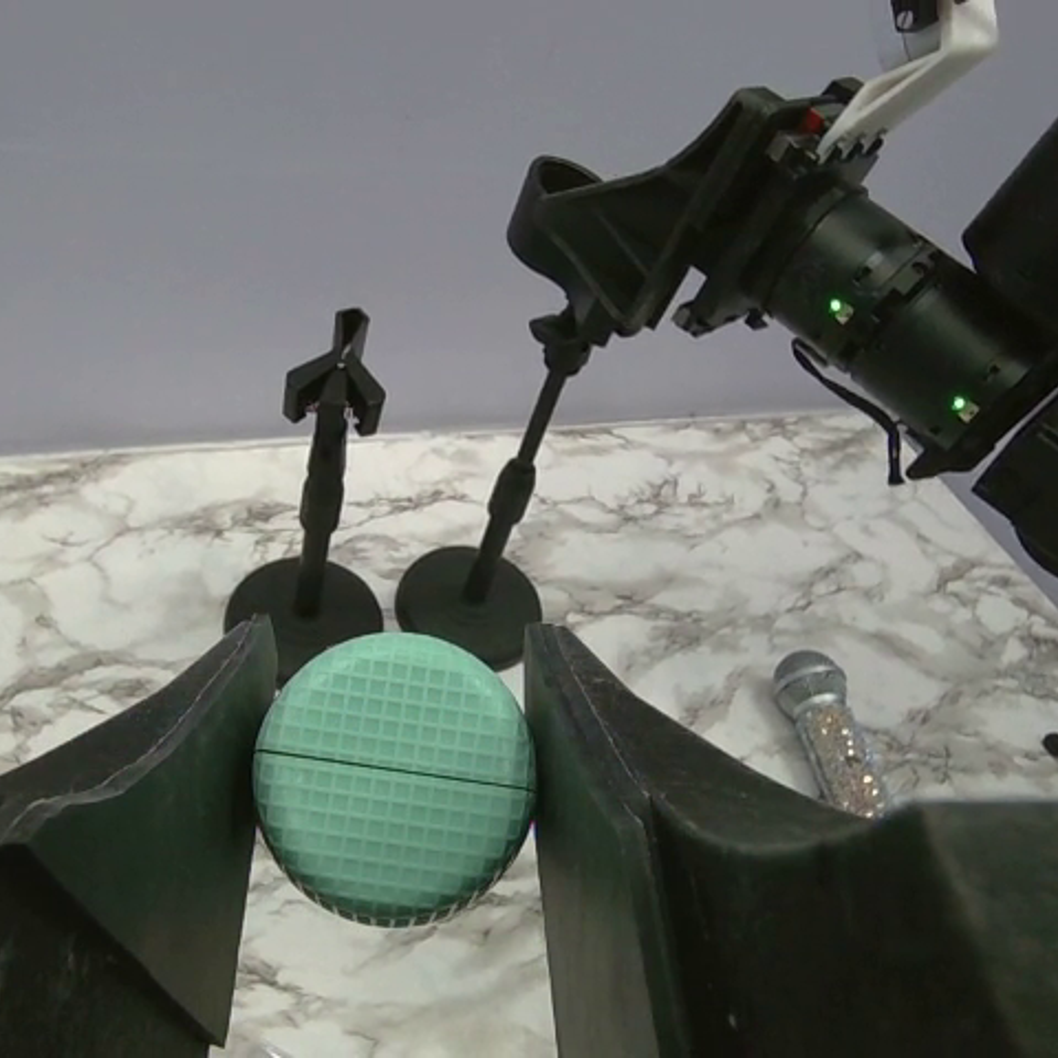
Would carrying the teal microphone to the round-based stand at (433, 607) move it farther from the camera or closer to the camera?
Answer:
farther
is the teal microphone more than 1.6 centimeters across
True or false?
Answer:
true
